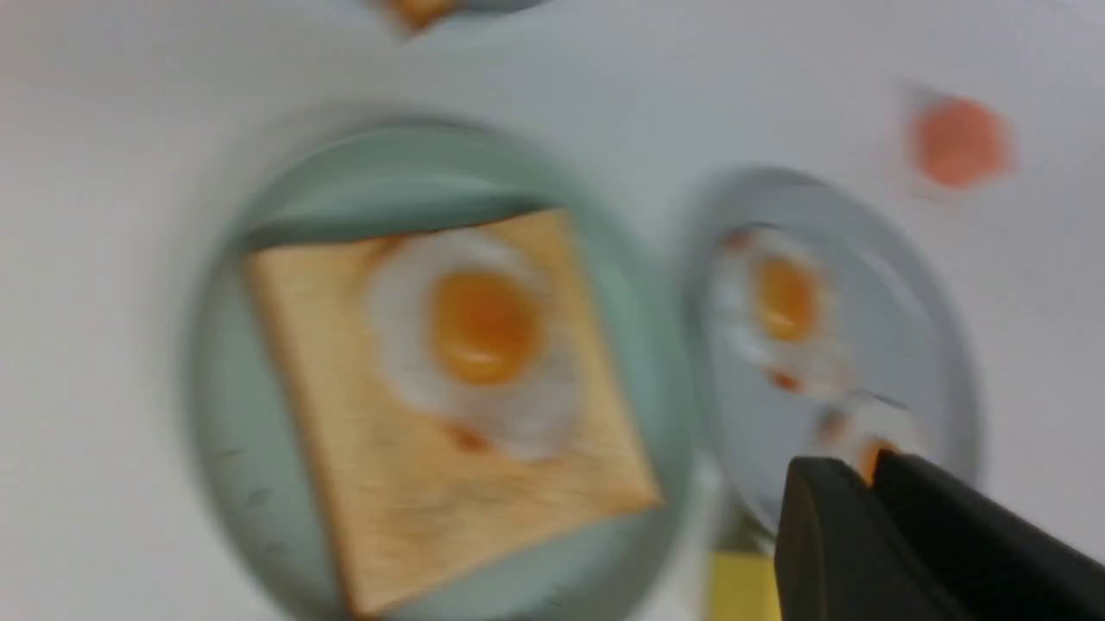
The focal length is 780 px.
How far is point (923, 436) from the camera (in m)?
0.402
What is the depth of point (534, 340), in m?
0.275
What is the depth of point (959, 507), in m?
0.099
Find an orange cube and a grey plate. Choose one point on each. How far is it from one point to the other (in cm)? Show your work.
Orange cube: pixel (961, 134), depth ≈ 45.5 cm
Grey plate: pixel (899, 326), depth ≈ 41.5 cm
Difference across the image ≈ 12.3 cm
Depth difference = 45.5 - 41.5 = 4.0 cm
Distance = √(difference across the image² + depth difference²) = √(12.3² + 4.0²) = 12.9 cm
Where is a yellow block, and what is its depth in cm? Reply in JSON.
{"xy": [742, 572], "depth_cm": 30.5}
